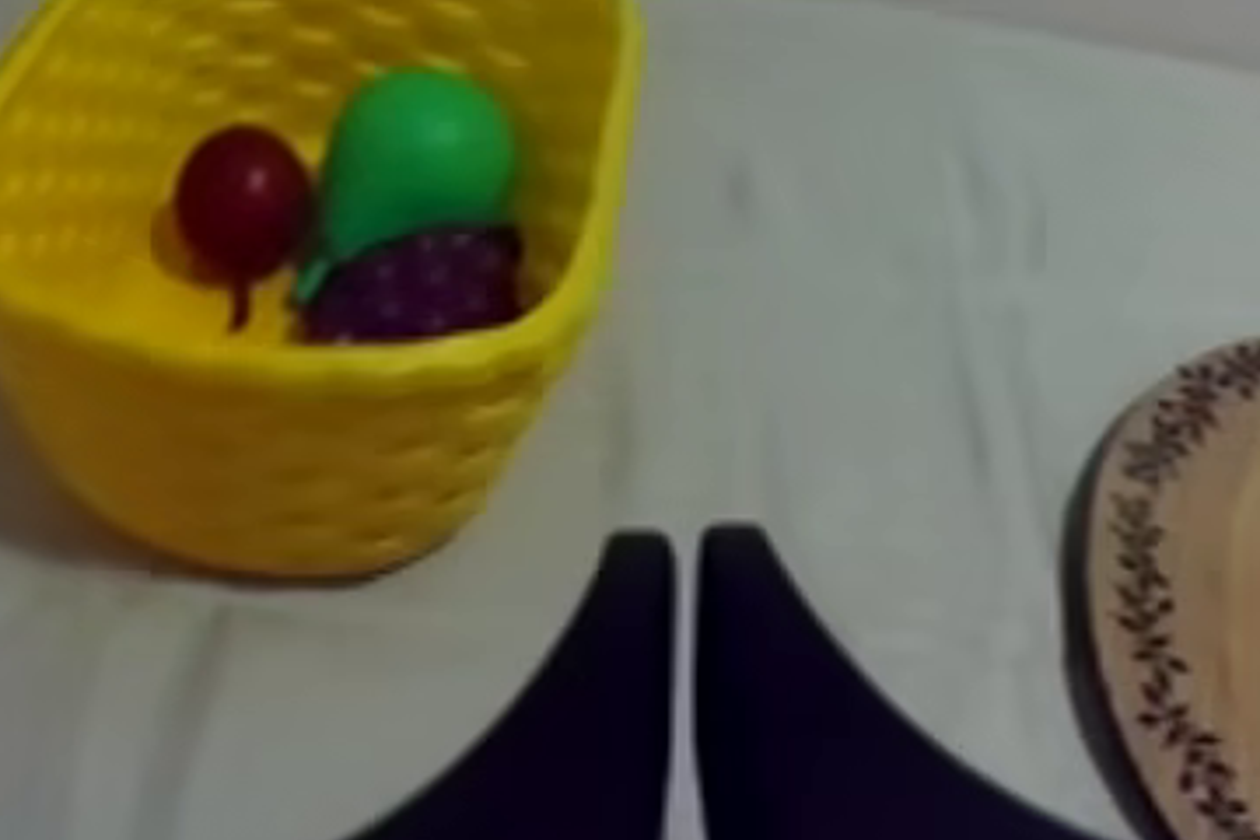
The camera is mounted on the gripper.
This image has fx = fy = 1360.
[request] One statement says the green pear is right of the image centre; another says it is left. Which should be accepted, the first or the second?
[reply] the second
[request] In normalised coordinates running from -1 at the right edge to +1 at the left edge, is the green pear's horizontal coordinate positive or negative?
[reply] positive
[request] With the camera turning leftward, would whatever is at the centre of the current view leave the shot later or earlier than the small red fruit at (246, 201)?
[reply] earlier
